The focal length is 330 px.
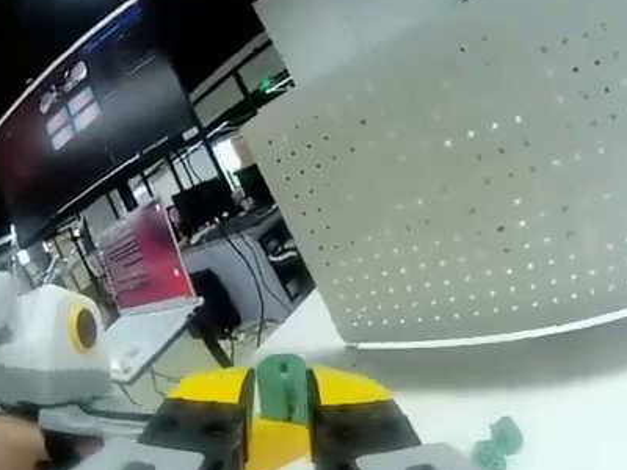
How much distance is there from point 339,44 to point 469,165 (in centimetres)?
265.3

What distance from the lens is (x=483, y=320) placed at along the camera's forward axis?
0.36 metres

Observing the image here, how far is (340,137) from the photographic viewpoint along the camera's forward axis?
1.177ft

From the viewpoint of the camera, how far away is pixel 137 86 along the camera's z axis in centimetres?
52.8

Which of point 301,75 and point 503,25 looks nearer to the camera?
point 503,25

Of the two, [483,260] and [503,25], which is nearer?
[503,25]

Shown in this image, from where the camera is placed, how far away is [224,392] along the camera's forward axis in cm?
8.3

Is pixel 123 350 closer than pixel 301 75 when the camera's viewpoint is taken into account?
Yes

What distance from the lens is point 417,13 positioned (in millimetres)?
2122

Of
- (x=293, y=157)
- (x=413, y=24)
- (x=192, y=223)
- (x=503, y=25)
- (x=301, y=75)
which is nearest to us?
(x=503, y=25)

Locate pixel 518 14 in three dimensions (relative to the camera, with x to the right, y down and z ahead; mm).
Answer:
(193, -190, 206)

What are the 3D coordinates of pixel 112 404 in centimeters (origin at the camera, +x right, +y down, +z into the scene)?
(-10.9, 9.9, 14.3)

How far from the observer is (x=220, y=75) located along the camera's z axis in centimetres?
383.1

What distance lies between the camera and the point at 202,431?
6.4cm

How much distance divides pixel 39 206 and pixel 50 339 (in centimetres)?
72.0

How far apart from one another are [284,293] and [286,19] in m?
2.41

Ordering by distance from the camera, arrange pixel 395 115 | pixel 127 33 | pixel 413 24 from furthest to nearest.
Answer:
pixel 413 24 > pixel 127 33 > pixel 395 115

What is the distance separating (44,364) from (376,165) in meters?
0.34

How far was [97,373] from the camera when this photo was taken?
0.468ft

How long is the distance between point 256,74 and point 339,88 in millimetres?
3842

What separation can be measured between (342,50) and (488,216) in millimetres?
2652

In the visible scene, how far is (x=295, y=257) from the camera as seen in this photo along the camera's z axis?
8.740 feet

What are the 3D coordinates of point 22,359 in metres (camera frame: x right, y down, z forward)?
(-0.131, 0.062, 0.101)
